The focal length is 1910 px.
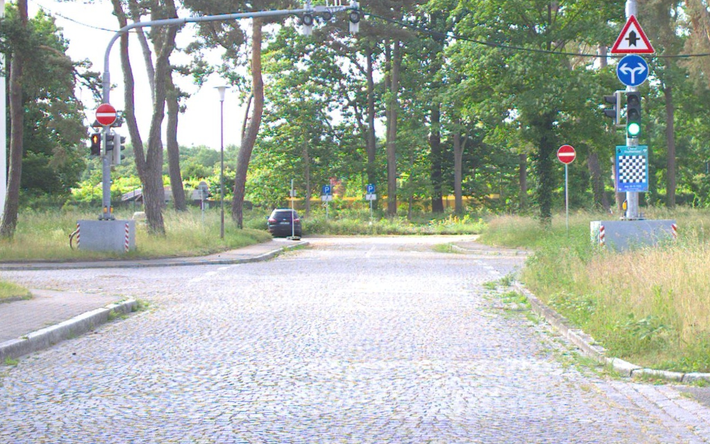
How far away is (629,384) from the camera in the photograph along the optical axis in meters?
17.0

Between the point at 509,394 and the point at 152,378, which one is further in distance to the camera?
the point at 152,378

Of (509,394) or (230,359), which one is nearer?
(509,394)

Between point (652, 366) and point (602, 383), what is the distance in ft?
4.27

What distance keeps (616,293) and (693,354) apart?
4.98 m

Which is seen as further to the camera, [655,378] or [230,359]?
[230,359]

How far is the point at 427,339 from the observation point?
68.8ft

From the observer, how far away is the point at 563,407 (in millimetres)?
13953

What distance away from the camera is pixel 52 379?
55.6 feet

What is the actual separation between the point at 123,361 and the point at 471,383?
14.4ft

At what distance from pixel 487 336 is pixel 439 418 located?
887 centimetres

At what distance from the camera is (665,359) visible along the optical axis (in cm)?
1785

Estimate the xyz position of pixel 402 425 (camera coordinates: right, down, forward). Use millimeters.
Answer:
(316, 1353, 12747)

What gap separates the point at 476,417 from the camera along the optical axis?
13223 millimetres

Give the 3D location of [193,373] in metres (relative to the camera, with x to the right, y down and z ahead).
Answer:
(-1.44, 1.34, 17.11)

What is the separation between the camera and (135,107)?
52685mm

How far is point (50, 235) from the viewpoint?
59.2 meters

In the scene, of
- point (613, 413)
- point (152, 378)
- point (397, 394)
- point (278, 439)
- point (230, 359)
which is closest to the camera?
point (278, 439)

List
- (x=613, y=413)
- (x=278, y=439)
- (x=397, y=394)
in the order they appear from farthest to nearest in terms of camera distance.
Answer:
(x=397, y=394) → (x=613, y=413) → (x=278, y=439)

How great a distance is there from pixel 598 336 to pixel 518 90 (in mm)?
42277

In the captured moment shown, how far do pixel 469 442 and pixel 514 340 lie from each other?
9.55 meters

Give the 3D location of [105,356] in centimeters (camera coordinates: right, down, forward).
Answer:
(-256, 137, 1966)

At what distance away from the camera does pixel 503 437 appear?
1223cm
